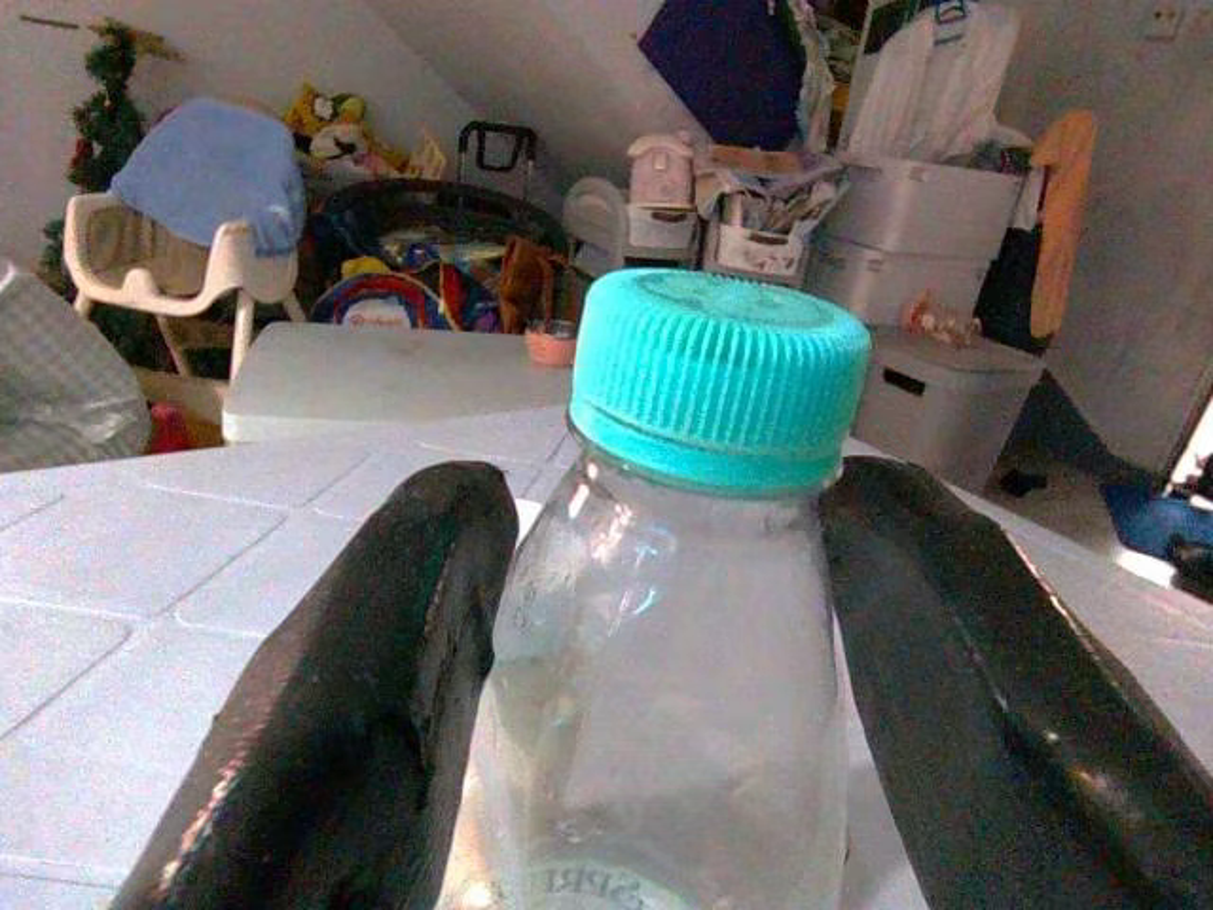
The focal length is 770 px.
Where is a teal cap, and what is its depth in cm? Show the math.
Location: (713, 380)
Edges: (577, 354), (854, 410)
Apparent size = √((854 - 577)² + (410 - 354)²) = 283 px
Physical size ≈ 2.8 cm
Distance from the camera = focal length × physical size / apparent size = 770 × 2.8 / 283 = 7.6 cm
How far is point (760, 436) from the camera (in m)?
0.07
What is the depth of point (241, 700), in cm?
6.1
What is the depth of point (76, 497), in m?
0.42
